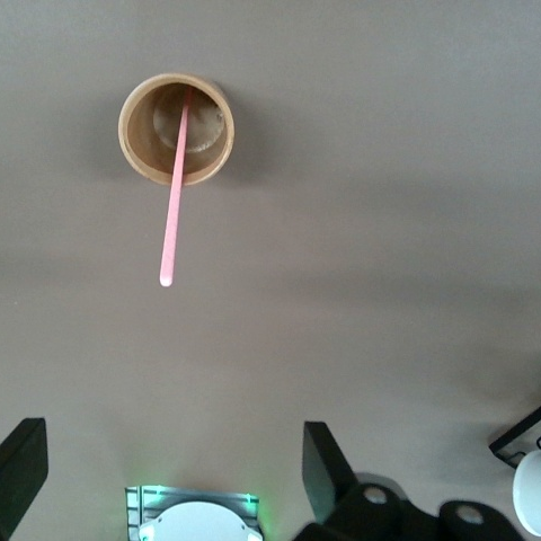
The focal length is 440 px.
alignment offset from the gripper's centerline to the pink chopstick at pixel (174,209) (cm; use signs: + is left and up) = (1.2, 8.7)
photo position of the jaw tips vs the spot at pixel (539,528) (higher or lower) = higher
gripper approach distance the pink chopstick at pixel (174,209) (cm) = 15.5
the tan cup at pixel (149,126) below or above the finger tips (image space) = above
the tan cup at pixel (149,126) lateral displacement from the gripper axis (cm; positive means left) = 4.1
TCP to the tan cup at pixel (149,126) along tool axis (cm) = 25.8
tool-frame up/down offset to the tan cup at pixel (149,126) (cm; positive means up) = 16.5
